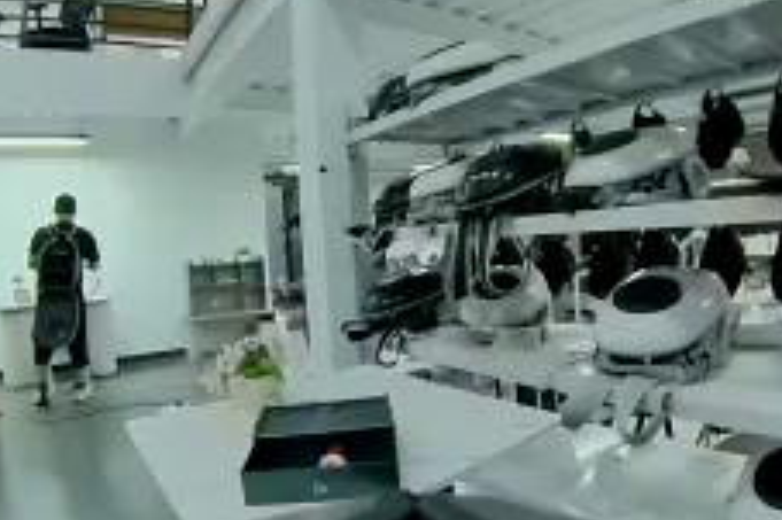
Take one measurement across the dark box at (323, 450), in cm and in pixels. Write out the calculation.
Actual size ≈ 25.3 cm
Opposite edges: (247, 458), (394, 444)
Apparent size = √((394 - 247)² + (458 - 444)²) = 148 px
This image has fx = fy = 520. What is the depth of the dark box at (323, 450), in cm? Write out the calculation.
Distance = focal length · actual size / apparent size = 520 · 25.3 / 148 = 88.9 cm
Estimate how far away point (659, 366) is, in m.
1.156
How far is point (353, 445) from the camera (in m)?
0.861
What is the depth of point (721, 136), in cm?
145.3
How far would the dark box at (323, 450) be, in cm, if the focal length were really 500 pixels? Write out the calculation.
Distance = focal length · actual size / apparent size = 500 · 25.3 / 148 = 85.5 cm
